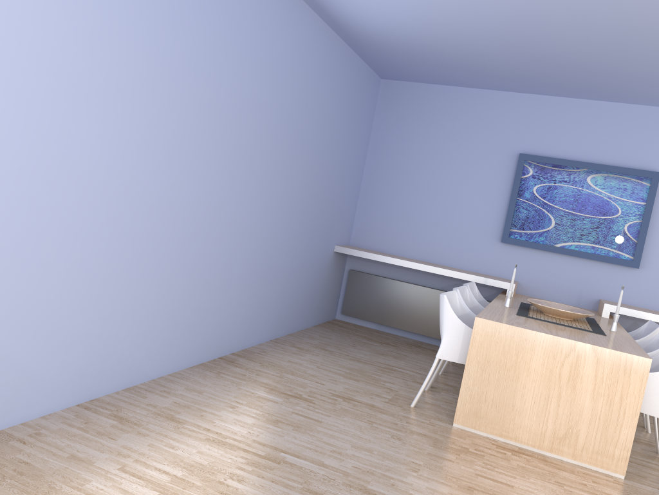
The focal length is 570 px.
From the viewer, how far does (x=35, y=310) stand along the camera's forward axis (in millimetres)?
2550

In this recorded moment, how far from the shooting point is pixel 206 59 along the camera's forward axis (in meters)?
3.33

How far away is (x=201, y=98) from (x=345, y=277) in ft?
11.1

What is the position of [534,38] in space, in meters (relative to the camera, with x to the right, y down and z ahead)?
(1.49, -1.51, 4.14)

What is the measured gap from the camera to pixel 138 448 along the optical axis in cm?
257

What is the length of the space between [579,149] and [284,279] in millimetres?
3117

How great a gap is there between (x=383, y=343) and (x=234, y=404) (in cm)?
258

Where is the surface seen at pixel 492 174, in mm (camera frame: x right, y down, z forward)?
(1665, -745, 5823)

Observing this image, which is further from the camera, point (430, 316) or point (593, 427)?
point (430, 316)

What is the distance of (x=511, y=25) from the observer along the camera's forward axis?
156 inches

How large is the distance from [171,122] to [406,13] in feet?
6.53

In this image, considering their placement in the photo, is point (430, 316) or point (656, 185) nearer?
point (656, 185)

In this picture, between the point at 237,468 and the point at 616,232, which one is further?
the point at 616,232

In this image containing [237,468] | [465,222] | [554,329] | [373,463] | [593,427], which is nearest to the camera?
[237,468]

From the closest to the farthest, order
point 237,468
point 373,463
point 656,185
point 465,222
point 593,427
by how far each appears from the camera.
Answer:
point 237,468, point 373,463, point 593,427, point 656,185, point 465,222

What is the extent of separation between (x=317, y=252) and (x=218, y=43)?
8.32ft

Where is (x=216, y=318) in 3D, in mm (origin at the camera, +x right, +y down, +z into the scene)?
(-796, 497, 4021)

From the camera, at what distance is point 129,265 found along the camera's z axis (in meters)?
3.07

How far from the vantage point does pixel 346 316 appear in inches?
252

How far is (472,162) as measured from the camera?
19.3ft

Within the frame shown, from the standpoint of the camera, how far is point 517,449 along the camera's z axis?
346 cm

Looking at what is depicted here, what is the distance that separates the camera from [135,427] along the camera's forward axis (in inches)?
110

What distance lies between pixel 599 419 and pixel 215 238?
2.61 m
